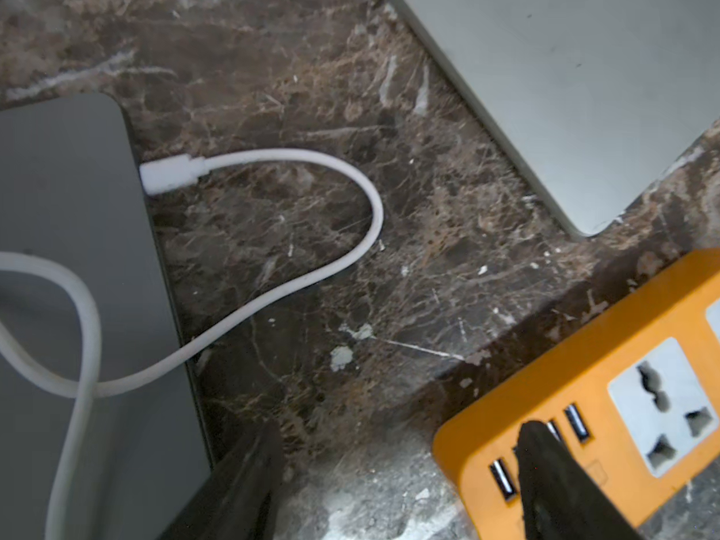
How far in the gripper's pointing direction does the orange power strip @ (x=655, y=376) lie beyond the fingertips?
Approx. 1.5 in
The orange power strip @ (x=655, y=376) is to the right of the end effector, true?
Yes
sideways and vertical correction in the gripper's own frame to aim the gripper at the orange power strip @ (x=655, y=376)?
3.7 in right, 0.8 in down
